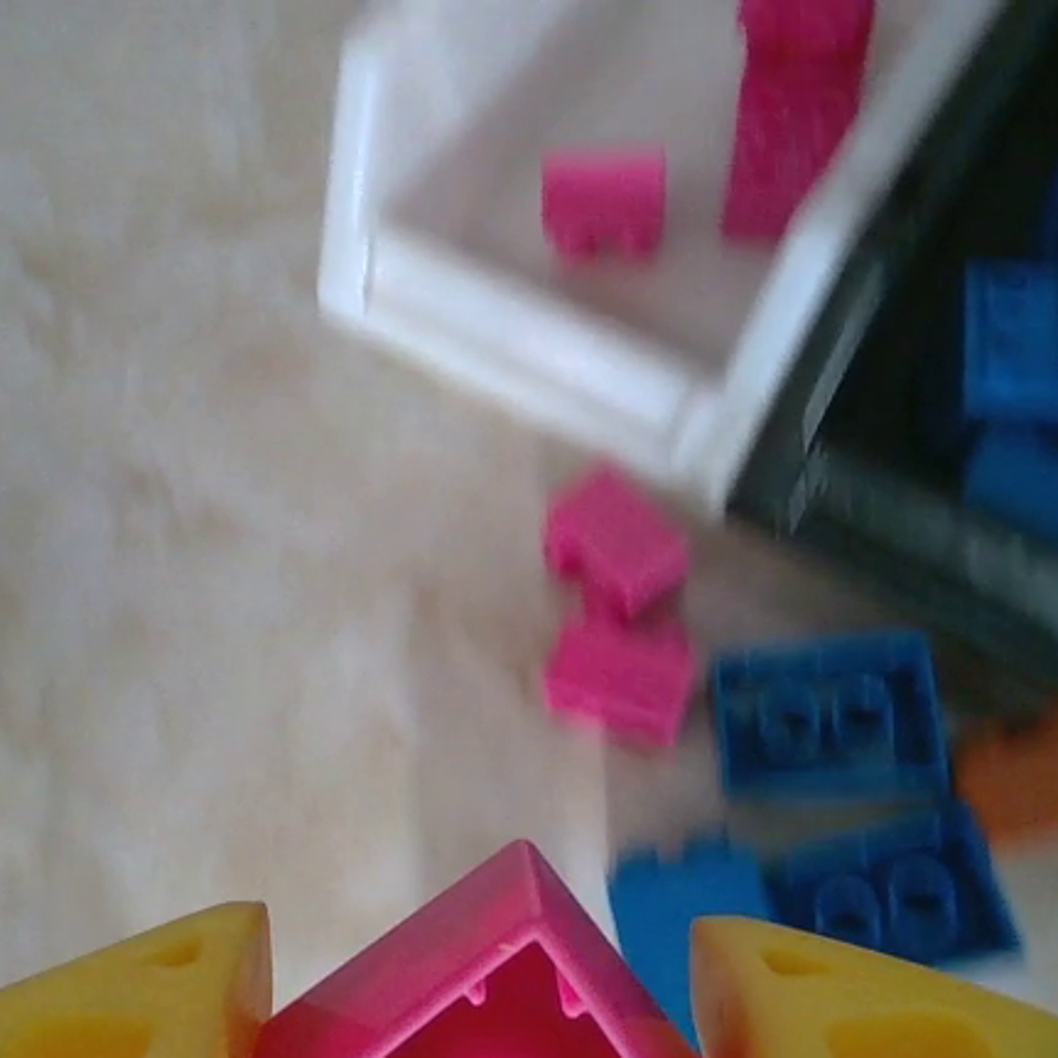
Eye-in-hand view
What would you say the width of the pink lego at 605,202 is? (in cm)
3.2
